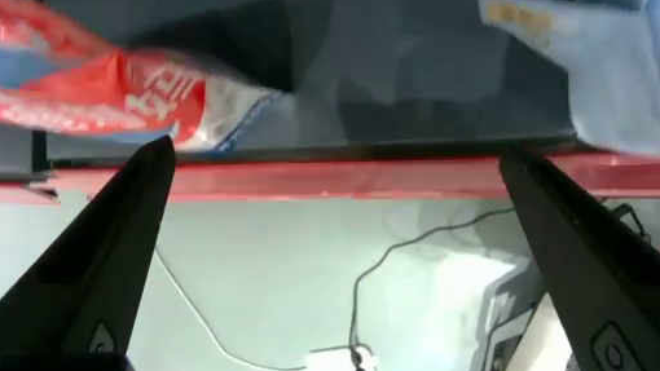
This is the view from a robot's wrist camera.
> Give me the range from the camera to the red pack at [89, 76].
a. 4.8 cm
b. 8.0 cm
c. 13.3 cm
c
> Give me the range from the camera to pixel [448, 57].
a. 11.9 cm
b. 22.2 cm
b
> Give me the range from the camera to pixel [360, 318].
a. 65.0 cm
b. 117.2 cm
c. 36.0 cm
b
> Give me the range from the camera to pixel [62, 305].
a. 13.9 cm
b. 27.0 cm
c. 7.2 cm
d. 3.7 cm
c
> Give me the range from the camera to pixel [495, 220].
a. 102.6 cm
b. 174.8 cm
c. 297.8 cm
a
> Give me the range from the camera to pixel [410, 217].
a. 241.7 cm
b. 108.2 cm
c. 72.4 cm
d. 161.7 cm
b
